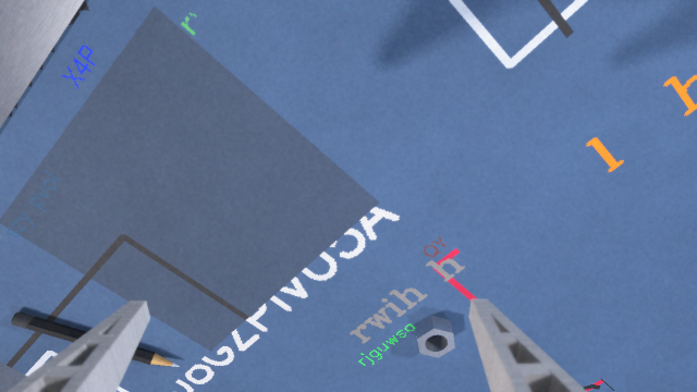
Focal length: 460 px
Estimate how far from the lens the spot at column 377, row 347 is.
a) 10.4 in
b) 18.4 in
a
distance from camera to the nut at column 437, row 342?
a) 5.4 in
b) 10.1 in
b
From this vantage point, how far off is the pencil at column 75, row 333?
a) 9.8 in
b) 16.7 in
a
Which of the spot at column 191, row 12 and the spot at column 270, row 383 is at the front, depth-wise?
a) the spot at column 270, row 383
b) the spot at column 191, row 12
b
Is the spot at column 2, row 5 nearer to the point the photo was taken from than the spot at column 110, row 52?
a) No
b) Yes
a
